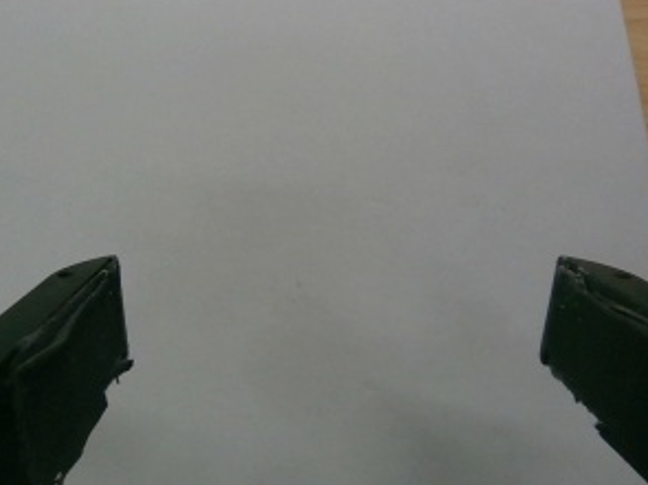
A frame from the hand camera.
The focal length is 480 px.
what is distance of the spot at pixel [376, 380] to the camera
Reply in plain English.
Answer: The depth is 0.137 m.
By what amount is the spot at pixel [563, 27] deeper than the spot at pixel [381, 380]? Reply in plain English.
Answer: The spot at pixel [563, 27] sits 0.104 m further back.
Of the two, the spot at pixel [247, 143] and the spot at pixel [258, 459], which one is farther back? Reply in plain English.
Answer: The spot at pixel [247, 143] is further.
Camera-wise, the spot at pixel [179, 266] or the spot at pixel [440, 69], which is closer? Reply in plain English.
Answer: Closer: the spot at pixel [179, 266]
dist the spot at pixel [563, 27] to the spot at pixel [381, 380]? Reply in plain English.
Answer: Close to 0.204 m.
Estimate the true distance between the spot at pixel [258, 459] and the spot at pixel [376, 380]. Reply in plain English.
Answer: About 0.039 m apart.
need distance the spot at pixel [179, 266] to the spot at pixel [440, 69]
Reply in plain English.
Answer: The distance is about 0.147 m.
